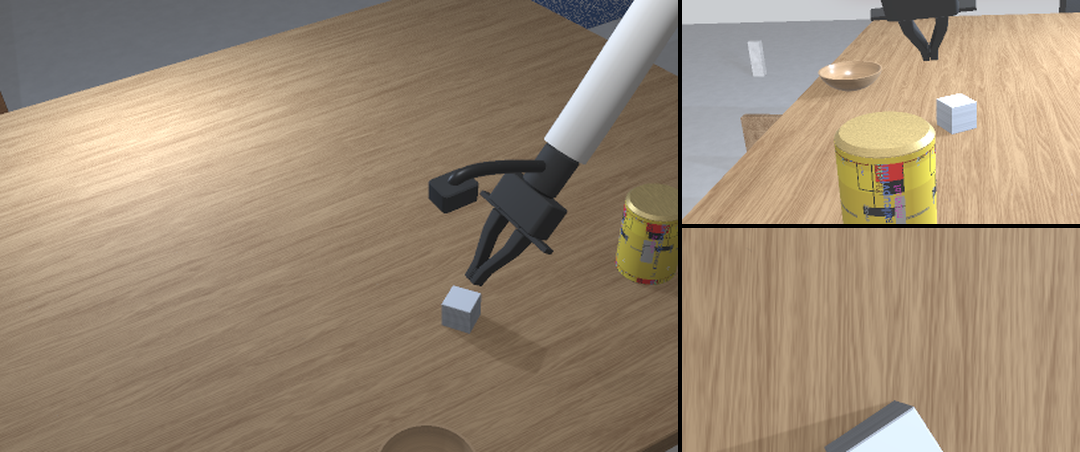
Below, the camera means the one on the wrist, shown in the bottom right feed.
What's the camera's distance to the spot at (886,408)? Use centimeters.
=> around 22.0 cm
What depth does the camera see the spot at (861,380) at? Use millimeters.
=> around 226 mm
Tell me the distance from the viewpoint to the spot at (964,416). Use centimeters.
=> around 23.3 cm
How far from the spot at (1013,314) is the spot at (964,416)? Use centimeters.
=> around 5.0 cm
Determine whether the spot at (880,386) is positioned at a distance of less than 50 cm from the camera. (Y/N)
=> Y
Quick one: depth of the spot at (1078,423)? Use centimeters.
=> around 24.2 cm
